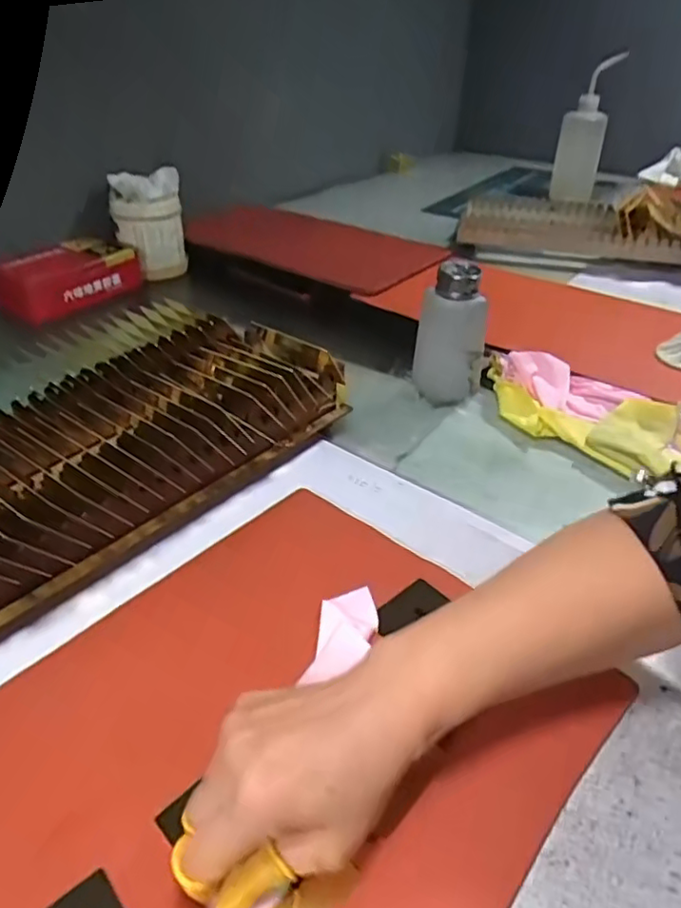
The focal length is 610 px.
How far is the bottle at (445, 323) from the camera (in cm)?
58.3
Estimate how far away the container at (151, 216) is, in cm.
86.9
